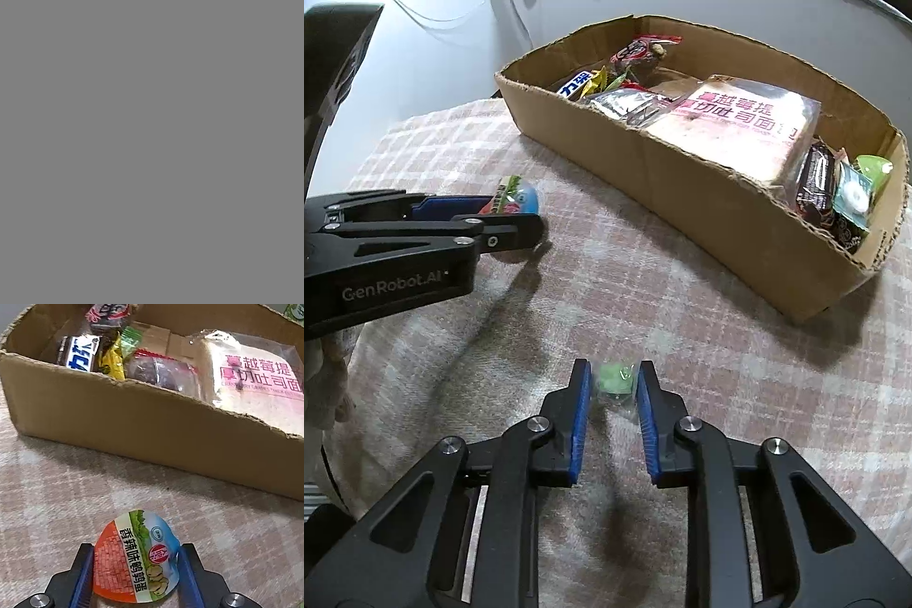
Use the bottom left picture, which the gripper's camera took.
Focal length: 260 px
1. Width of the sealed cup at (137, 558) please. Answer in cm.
3.7 cm
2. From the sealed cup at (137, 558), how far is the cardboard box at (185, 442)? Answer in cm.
6.2 cm
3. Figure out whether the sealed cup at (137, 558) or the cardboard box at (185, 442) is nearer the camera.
The sealed cup
